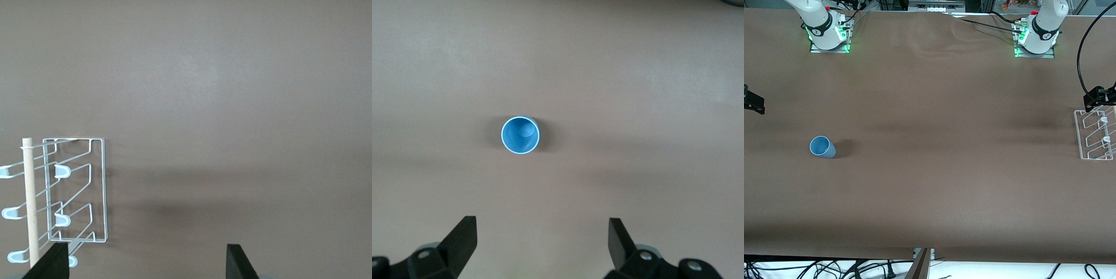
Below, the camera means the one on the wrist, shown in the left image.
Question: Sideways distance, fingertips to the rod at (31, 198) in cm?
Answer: left: 19.1 centimeters

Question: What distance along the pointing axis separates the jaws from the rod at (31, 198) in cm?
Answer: ~22.9 centimeters

